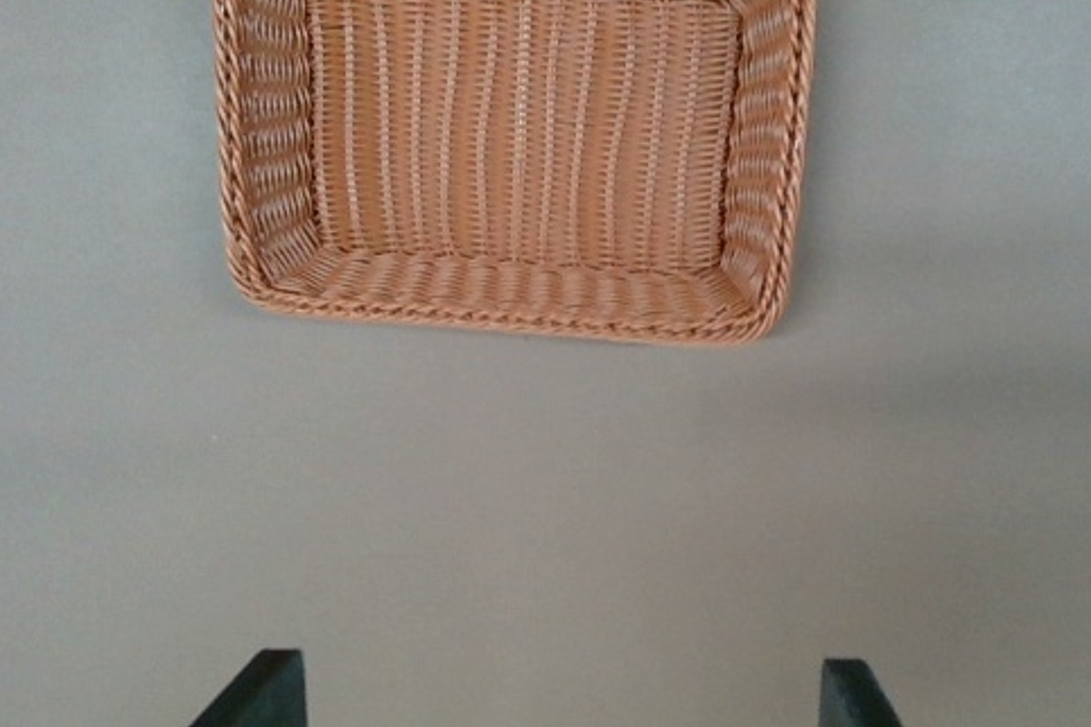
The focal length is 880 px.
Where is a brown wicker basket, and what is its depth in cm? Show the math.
Location: (509, 111)
Edges: (217, 92), (803, 135)
Apparent size = sqrt((803 - 217)^2 + (135 - 92)^2) = 588 px
True size: about 34.4 cm
Depth = focal length * true size / apparent size = 880 * 34.4 / 588 = 51.5 cm
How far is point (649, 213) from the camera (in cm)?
57.9
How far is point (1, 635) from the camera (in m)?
0.661
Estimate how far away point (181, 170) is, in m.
0.580
